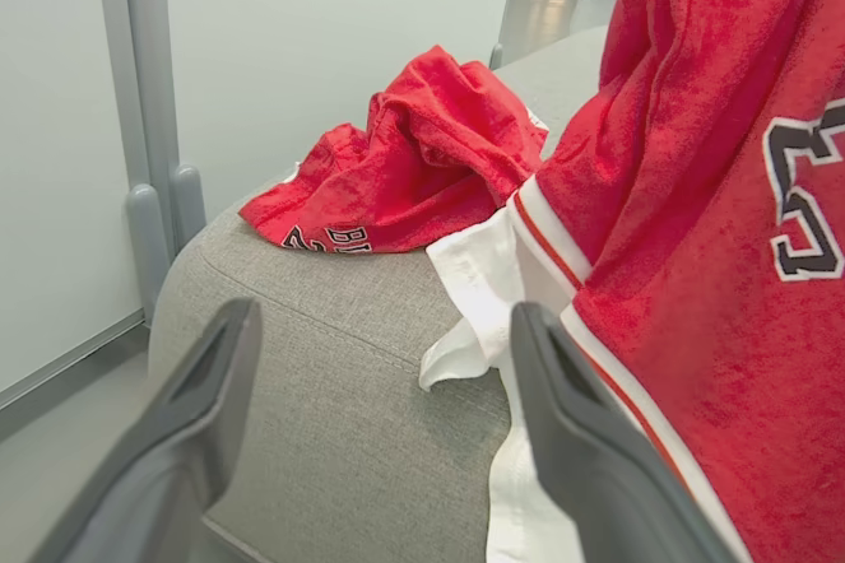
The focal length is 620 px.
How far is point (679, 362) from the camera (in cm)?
24.8
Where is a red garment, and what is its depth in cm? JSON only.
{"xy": [404, 168], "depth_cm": 38.6}
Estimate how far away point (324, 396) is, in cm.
37.0
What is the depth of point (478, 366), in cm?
30.0
